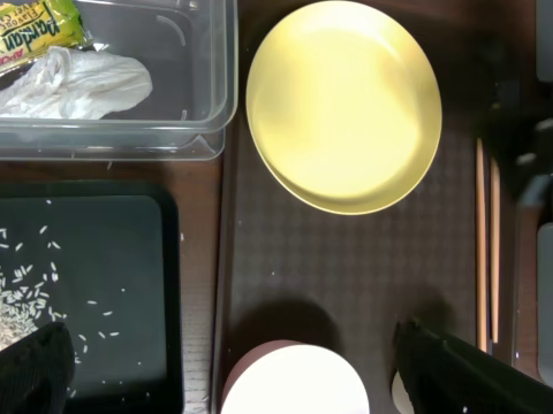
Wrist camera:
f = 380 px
how far sideways is the yellow plate located at [345, 97] from the tool tip
I need it in centimetres. Number only. Count right as positive.
10.3
Figure out if the end effector must move up or down in its own image frame to point at the yellow plate located at [345, 97].
up
From this vantage point, how far off is the yellow plate located at [345, 97]? I need it in centimetres. Number only.
34.0
